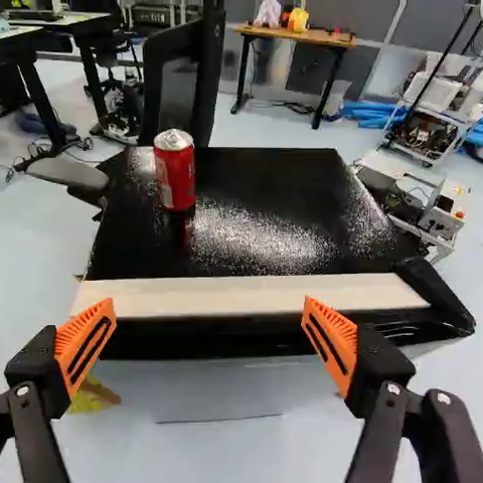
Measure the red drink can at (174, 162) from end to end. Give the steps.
Physical size ≈ 11.5 cm
Opposite edges: (174, 129), (174, 210)
Apparent size = 210 - 129 = 81 px
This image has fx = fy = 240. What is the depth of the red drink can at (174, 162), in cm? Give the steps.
Depth = focal length · physical size / apparent size = 240 · 11.5 / 81 = 34.1 cm
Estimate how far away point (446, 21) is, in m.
1.924
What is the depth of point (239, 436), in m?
0.844
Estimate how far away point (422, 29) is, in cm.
202.6
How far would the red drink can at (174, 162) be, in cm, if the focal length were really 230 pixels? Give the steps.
Depth = focal length · physical size / apparent size = 230 · 11.5 / 81 = 32.7 cm
